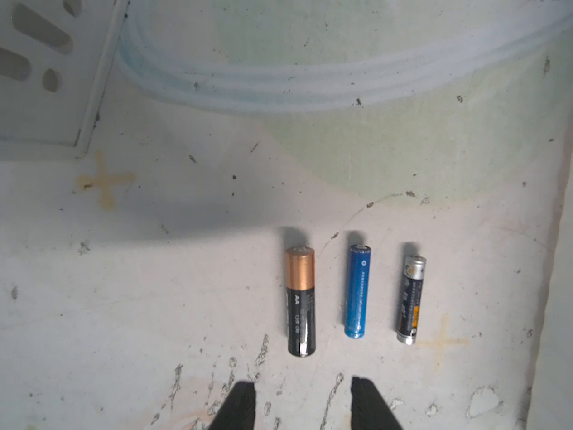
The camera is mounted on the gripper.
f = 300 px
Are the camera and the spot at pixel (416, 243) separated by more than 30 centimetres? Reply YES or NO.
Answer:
NO
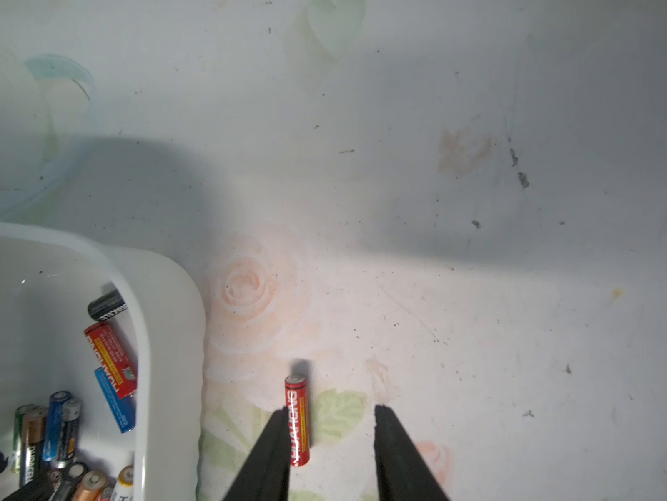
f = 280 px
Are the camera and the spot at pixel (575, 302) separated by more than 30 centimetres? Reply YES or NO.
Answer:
NO
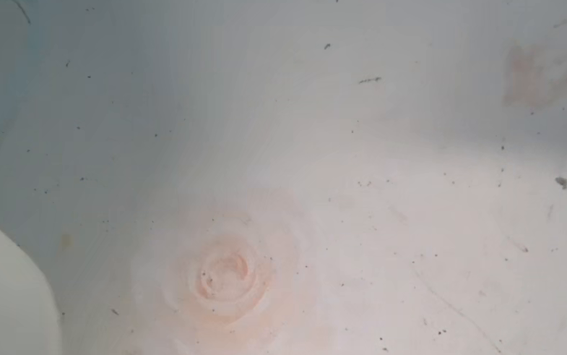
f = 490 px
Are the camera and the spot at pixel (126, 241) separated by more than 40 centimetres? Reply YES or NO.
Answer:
NO
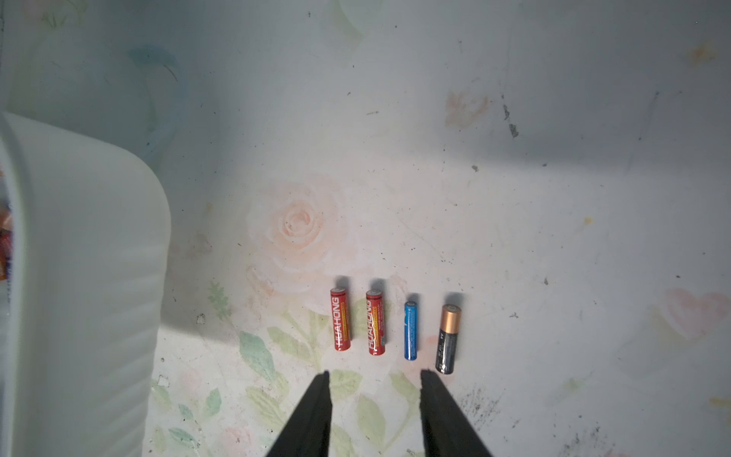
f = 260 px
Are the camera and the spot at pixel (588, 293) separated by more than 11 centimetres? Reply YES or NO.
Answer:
YES
